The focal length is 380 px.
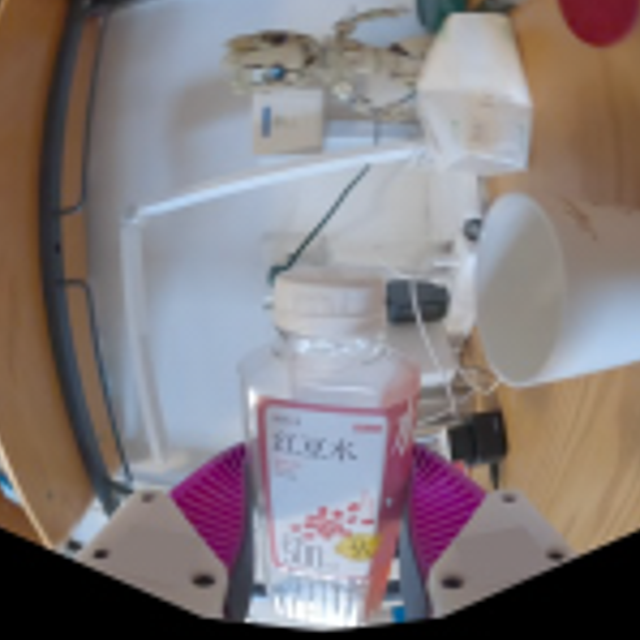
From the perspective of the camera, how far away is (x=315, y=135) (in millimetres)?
392

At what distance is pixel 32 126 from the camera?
294 mm

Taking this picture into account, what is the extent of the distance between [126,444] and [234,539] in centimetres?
59.1

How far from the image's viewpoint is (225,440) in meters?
0.550

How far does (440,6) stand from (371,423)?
15.84 inches

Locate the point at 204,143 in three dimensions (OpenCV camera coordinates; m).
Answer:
(-0.156, -0.232, 0.444)

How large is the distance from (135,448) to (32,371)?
0.278 metres

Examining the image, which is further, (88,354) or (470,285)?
(88,354)

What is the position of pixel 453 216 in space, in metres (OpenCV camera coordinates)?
(0.141, -0.107, 0.369)

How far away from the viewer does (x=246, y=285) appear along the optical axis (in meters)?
0.487

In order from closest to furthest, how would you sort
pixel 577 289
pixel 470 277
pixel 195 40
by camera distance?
pixel 577 289 → pixel 470 277 → pixel 195 40

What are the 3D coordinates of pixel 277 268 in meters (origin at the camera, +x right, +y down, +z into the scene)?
(-0.055, -0.065, 0.472)

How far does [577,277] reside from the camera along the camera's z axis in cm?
9.6

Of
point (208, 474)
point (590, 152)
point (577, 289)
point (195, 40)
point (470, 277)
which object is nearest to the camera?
point (577, 289)

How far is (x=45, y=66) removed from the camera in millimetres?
278

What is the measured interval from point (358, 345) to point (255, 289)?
390mm

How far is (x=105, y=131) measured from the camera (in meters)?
0.438

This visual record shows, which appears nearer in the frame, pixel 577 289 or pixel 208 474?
pixel 577 289

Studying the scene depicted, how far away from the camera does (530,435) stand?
259 millimetres

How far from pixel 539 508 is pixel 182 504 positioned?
0.266m

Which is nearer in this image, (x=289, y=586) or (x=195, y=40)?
(x=289, y=586)

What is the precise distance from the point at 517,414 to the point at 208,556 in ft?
0.929

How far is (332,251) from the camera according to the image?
18.56 inches
